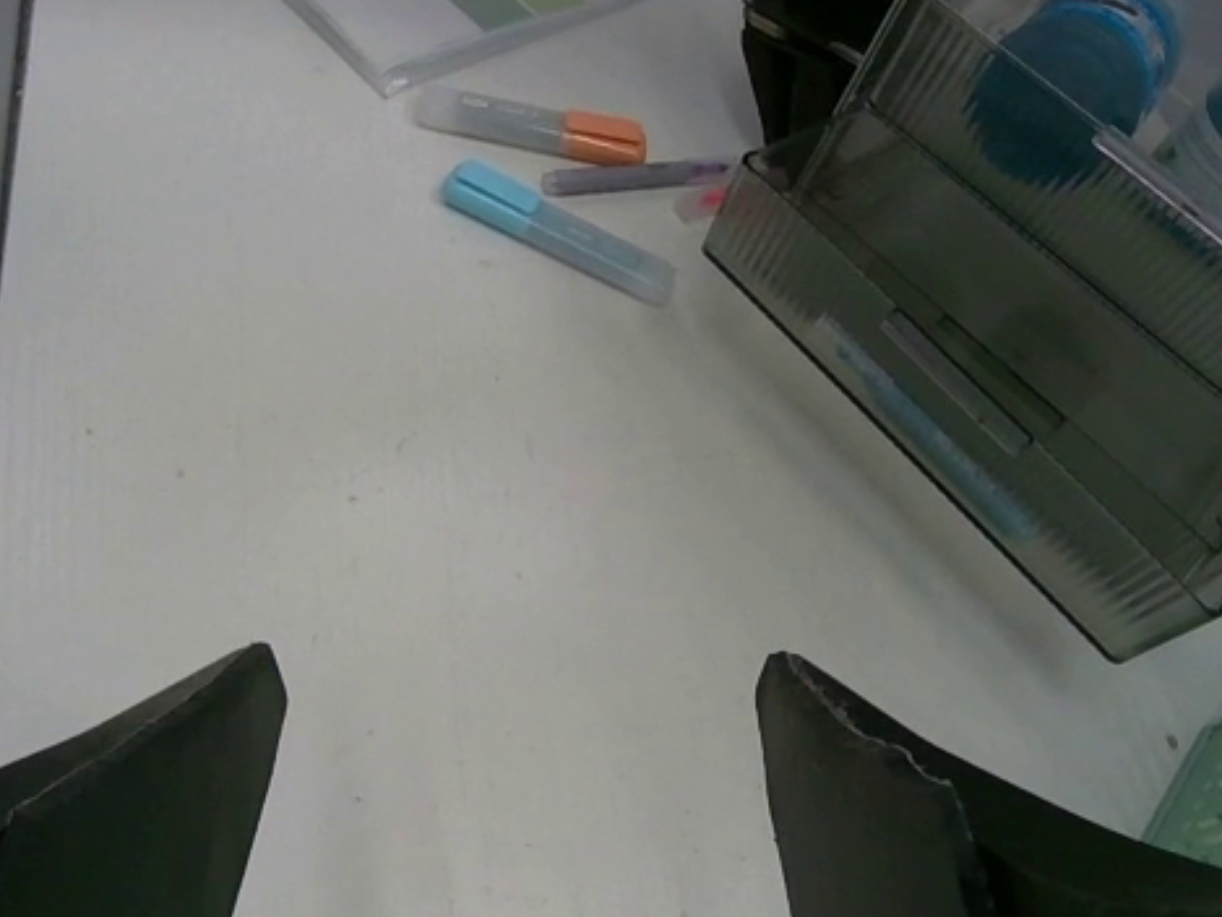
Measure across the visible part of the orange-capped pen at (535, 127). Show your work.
Physical span ≈ 11.7 cm
Edges: (415, 107), (643, 146)
Span in pixels = √((643 - 415)² + (146 - 107)²) = 231 px
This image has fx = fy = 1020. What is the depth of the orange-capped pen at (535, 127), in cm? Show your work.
Distance from the camera = focal length × physical span / span in pixels = 1020 × 11.7 / 231 = 51.7 cm
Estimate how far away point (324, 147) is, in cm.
48.8
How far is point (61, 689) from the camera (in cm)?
34.1
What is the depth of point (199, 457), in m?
0.39
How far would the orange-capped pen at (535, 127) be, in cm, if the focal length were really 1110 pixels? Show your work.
Distance from the camera = focal length × physical span / span in pixels = 1110 × 11.7 / 231 = 56.2 cm
